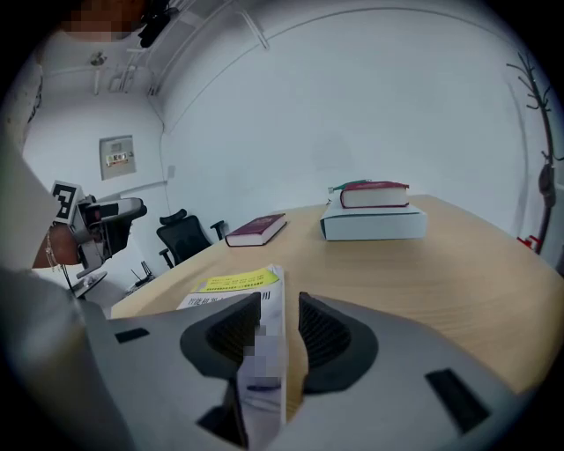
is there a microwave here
no
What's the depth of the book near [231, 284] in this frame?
That's 223 mm.
